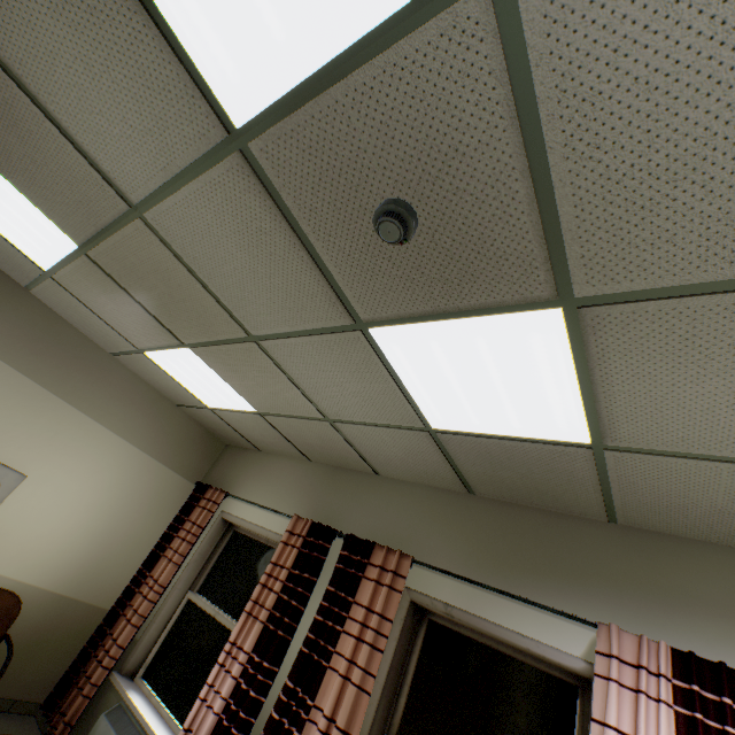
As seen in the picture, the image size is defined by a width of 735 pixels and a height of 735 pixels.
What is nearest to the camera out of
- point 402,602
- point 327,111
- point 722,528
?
point 327,111

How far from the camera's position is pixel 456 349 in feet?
6.03

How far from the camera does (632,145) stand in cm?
96

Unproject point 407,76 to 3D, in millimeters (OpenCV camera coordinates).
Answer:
(113, -829, 1046)

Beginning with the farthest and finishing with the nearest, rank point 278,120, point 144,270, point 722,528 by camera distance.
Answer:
point 144,270 > point 722,528 > point 278,120

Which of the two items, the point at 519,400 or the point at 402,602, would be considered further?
the point at 402,602

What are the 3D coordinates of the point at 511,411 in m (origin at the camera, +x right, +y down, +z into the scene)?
(0.80, 0.25, 2.04)

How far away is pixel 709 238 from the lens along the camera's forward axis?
104cm

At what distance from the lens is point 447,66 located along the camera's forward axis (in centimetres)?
99

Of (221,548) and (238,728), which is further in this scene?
(221,548)

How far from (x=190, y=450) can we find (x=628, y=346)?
17.3ft

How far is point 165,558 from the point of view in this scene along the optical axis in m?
4.31

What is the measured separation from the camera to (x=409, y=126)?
114 cm

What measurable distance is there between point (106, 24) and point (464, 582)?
357 centimetres

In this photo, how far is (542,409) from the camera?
1916mm

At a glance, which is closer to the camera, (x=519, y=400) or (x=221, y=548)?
(x=519, y=400)

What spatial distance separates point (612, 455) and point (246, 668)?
3.18 meters

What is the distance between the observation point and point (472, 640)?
2637 mm

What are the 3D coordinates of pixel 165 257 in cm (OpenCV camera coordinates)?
(-126, -68, 229)

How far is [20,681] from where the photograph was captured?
3756 millimetres

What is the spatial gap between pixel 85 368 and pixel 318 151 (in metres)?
4.30

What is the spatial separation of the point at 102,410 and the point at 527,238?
16.1ft

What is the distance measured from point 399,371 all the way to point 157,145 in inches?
63.1
